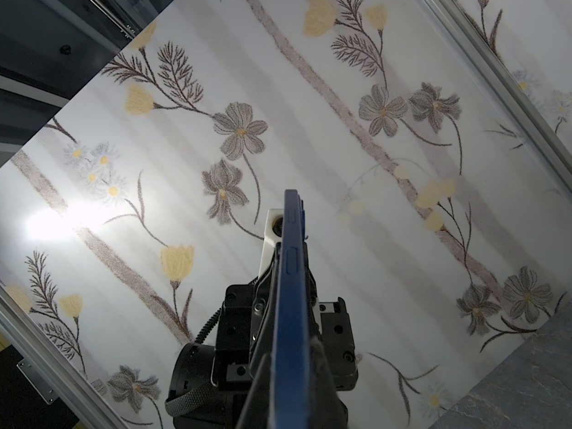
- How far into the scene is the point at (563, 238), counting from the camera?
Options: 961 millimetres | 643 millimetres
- 643 millimetres
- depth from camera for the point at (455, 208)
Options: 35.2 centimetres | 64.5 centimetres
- 64.5 centimetres
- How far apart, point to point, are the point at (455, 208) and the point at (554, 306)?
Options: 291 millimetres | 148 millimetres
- 291 millimetres
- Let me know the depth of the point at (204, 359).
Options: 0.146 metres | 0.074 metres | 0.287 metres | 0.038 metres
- 0.287 metres
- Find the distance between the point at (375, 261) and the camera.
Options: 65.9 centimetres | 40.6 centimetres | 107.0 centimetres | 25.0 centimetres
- 65.9 centimetres
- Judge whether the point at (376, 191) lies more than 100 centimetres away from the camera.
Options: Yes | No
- No
